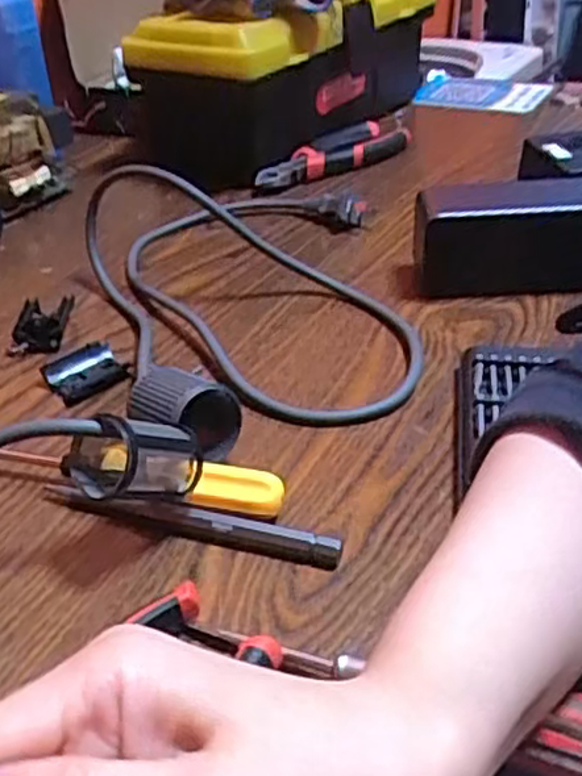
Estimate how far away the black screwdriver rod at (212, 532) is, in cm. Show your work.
Opposite edges: (45, 487), (342, 557)
True span across the line of sight: about 13.2 cm
Apparent span = sqrt((342 - 45)^2 + (557 - 487)^2) = 305 px
Focal length: about 820 px
Distance from the camera = focal length * true span / apparent span = 820 * 13.2 / 305 = 35.5 cm
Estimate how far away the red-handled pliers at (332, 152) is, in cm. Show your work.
Opposite edges: (254, 179), (410, 132)
True span across the line of sight: about 13.5 cm
Apparent span = sqrt((410 - 254)^2 + (179 - 132)^2) = 163 px
Distance from the camera = focal length * true span / apparent span = 820 * 13.5 / 163 = 67.9 cm
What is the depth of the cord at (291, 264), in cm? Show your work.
Opposite edges: (88, 201), (408, 402)
True span across the line of sight: about 23.8 cm
Apparent span = sqrt((408 - 88)^2 + (402 - 201)^2) = 378 px
Distance from the camera = focal length * true span / apparent span = 820 * 23.8 / 378 = 51.6 cm
